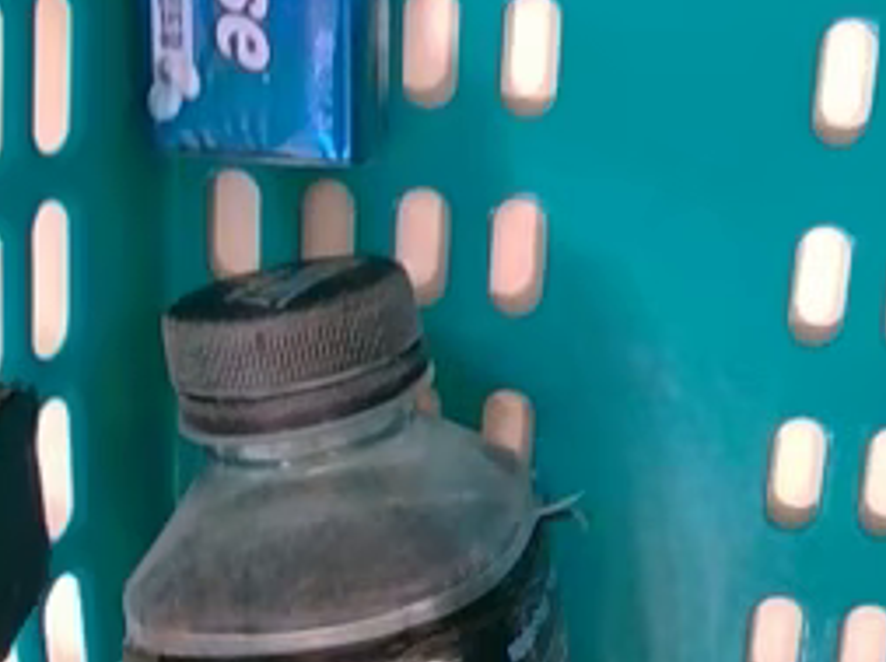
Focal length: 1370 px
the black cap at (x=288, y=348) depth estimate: 20.3 cm
